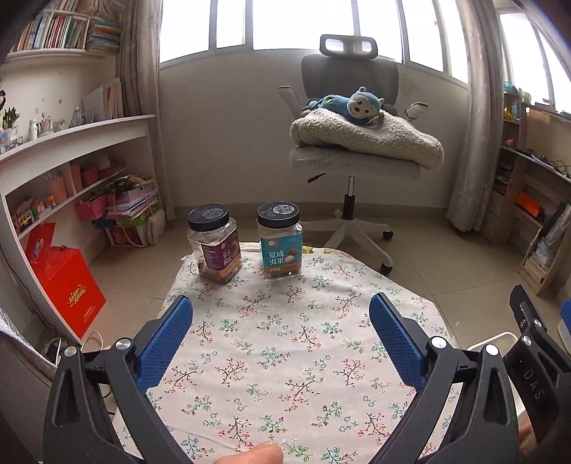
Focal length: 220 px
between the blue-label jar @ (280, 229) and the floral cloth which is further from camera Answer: The blue-label jar
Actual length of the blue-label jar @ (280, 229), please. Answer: ~175 mm
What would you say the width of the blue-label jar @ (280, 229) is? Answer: ~93 mm
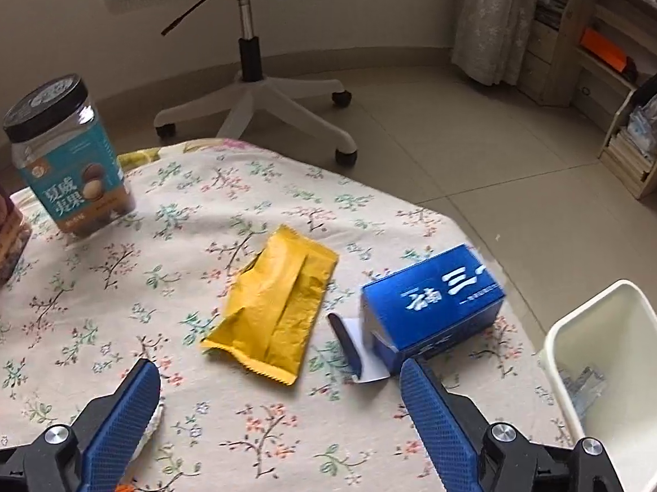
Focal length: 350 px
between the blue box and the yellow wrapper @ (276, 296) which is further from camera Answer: The yellow wrapper
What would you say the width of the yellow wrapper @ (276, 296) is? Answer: ~69 mm
